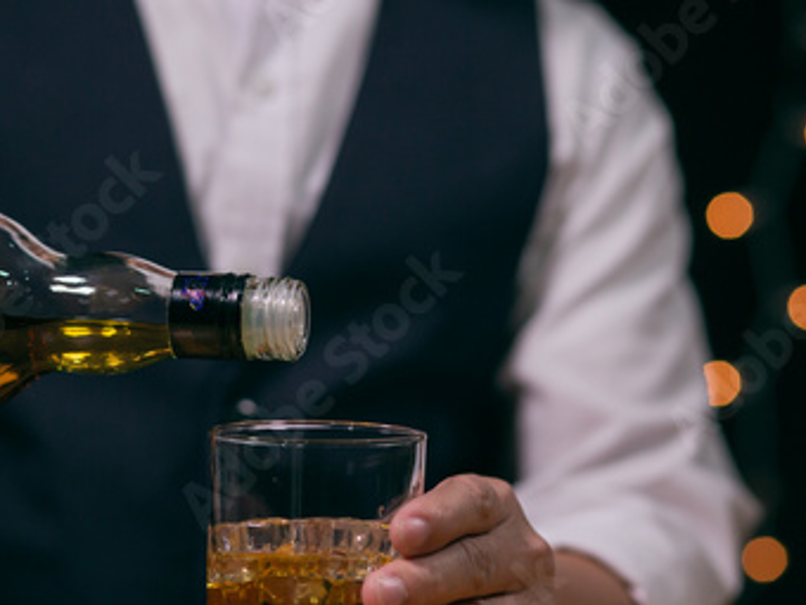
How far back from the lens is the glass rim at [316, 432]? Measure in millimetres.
Close to 687 millimetres.
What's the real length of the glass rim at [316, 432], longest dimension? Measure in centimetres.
It's 8.4 centimetres long.
